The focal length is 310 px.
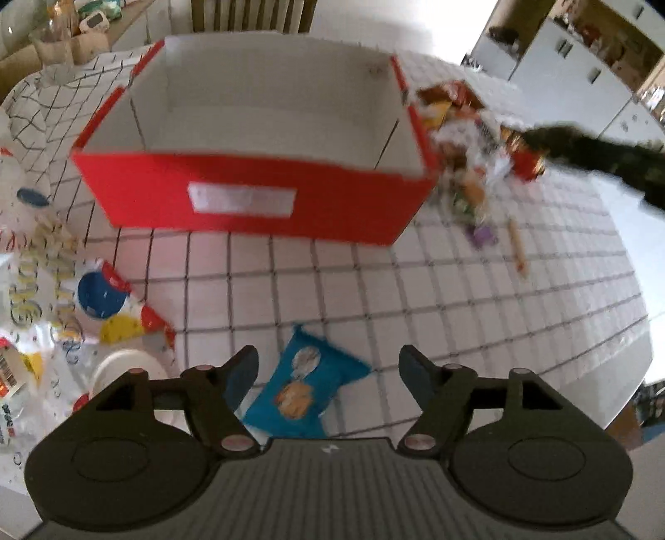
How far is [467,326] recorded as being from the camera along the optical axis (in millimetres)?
273

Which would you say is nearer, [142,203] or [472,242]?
[142,203]

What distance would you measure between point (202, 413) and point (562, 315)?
1.314ft

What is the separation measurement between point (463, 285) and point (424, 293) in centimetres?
4.9

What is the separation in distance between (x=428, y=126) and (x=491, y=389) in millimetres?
393

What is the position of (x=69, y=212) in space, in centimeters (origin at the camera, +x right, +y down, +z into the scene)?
(-27.5, -6.8, 23.7)

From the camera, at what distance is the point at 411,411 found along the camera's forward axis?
230 mm

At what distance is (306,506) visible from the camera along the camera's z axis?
1.67 inches

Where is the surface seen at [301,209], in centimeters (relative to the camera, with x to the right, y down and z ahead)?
(-2.1, -5.1, 23.2)

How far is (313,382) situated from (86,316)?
0.188m

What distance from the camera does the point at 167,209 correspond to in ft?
0.732

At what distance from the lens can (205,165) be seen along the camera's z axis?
178 millimetres

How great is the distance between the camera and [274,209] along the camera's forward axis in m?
0.230

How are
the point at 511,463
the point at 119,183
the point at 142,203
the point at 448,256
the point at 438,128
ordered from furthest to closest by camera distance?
the point at 438,128 → the point at 448,256 → the point at 142,203 → the point at 119,183 → the point at 511,463

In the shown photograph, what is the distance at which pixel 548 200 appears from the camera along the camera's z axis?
397 mm

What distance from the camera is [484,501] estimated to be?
0.039 m

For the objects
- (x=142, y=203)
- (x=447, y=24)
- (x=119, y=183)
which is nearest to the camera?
(x=119, y=183)

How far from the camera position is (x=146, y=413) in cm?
6.4

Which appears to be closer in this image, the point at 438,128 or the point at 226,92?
the point at 226,92

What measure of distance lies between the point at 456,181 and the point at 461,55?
1.286 metres

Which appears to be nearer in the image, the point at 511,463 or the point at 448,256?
the point at 511,463

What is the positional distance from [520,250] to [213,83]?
0.426 metres

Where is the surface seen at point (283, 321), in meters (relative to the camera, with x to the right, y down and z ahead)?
(-0.037, 0.035, 0.242)
